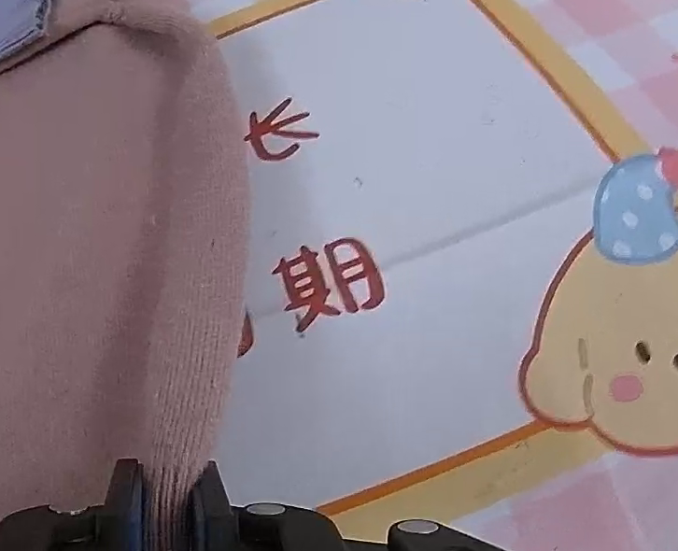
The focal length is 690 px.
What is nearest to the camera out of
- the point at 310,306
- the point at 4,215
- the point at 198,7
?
the point at 310,306

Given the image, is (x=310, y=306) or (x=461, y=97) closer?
(x=310, y=306)

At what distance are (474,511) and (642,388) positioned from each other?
53 millimetres

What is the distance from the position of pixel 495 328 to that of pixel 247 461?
7.2cm

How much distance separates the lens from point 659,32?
0.229 m

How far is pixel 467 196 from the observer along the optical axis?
0.203 metres

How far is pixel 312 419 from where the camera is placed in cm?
17.4

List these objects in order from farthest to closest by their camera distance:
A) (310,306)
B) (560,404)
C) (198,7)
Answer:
(198,7)
(310,306)
(560,404)

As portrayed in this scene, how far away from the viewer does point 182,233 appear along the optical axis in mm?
183

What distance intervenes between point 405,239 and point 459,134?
0.142 feet

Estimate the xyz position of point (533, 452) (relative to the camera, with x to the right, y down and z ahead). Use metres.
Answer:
(0.048, 0.041, 0.160)

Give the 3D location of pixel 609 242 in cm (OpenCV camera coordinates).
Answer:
(7.7, -1.0, 18.7)

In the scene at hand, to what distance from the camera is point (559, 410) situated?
0.165 metres

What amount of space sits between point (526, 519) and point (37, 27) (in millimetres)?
263

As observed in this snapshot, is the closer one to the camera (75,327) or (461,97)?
(75,327)

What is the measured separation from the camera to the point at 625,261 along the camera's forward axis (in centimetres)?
18.3

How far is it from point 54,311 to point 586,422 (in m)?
0.143

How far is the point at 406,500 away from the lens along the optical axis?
15.9 centimetres

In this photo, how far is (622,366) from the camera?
6.60 inches

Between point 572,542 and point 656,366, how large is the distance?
1.94 inches

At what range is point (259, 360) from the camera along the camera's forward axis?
7.29 inches

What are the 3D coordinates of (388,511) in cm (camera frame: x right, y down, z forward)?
(1.3, 5.5, 15.8)

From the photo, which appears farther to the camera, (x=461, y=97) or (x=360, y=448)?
(x=461, y=97)
